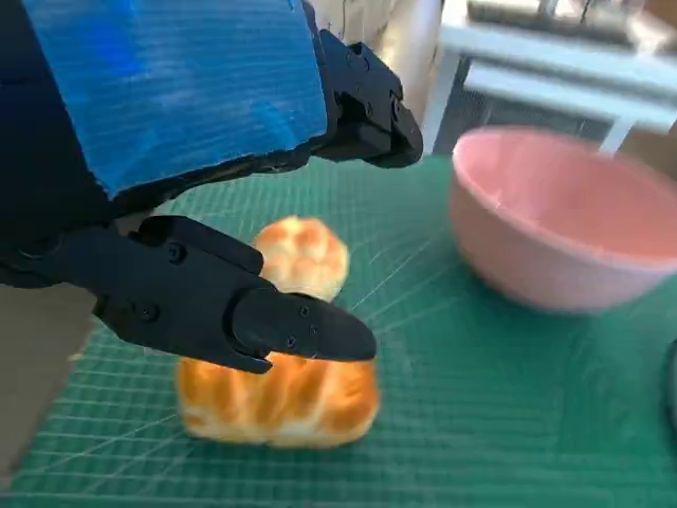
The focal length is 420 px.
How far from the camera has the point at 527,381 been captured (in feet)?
0.965

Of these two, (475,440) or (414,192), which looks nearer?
(475,440)

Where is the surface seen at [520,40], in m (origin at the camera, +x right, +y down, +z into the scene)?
(0.484, -0.569, 1.083)

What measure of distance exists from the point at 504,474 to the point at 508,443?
0.067ft

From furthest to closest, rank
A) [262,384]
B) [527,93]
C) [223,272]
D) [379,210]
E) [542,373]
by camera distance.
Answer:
[527,93] → [379,210] → [542,373] → [262,384] → [223,272]

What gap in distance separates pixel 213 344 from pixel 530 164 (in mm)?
395

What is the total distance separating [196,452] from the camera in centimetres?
22.3

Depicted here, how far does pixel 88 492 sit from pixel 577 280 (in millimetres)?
302

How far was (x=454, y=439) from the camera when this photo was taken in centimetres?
25.2

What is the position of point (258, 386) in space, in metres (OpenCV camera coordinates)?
(-0.038, 0.064, 0.203)

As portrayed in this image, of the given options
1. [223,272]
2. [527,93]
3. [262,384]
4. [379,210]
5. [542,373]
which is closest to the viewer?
[223,272]

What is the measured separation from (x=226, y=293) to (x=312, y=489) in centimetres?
17.1

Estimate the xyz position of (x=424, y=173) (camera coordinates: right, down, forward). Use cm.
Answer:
(10.8, -10.3, 51.2)

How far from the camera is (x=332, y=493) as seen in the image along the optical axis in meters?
0.218

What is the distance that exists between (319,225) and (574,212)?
261 millimetres

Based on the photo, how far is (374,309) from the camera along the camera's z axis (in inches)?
12.73

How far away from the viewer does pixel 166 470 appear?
21.3 cm

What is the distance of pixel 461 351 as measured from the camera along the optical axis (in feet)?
1.003

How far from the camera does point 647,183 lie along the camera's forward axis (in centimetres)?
35.2

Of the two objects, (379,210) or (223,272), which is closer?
(223,272)

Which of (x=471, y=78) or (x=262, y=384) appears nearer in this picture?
(x=262, y=384)

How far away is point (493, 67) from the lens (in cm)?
115.8

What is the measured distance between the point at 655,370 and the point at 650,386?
21 millimetres
